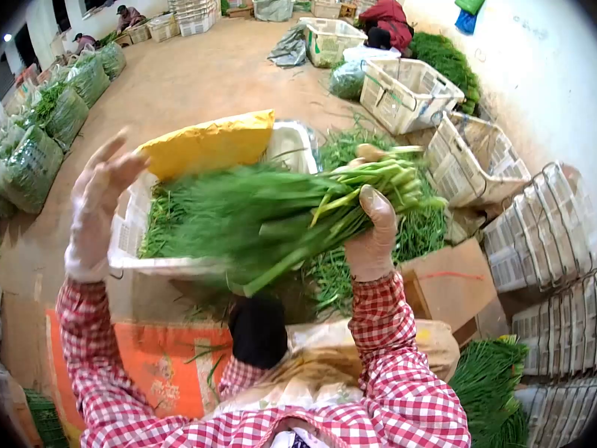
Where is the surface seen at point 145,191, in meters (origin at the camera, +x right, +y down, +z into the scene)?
(-0.617, -0.132, 0.770)

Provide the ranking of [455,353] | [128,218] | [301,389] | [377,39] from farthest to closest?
[377,39], [128,218], [455,353], [301,389]

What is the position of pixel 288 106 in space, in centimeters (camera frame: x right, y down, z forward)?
(-6.1, -74.4, 131.5)

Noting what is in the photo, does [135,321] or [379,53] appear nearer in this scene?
[135,321]

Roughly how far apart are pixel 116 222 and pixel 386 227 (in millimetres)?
795

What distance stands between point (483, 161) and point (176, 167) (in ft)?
6.12

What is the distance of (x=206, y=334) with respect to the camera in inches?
29.63

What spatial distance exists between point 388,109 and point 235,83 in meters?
1.10

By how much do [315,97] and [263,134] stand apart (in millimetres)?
895

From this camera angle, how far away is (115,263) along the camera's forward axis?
19.41 inches

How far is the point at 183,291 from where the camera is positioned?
0.81 metres

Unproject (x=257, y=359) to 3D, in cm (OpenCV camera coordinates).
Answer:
(-8.3, 27.2, 39.6)

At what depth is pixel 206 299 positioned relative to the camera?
793 mm

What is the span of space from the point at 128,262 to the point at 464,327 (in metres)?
1.14

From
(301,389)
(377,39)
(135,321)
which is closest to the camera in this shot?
(301,389)

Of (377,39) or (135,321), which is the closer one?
(135,321)

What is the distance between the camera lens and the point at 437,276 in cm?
63.5

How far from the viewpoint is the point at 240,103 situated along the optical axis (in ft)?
4.26

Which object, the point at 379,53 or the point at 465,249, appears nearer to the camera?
the point at 465,249

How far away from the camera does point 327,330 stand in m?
0.56

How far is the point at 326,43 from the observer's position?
4.825ft

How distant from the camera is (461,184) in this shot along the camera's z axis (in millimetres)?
932

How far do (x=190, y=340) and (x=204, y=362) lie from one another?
0.10 metres
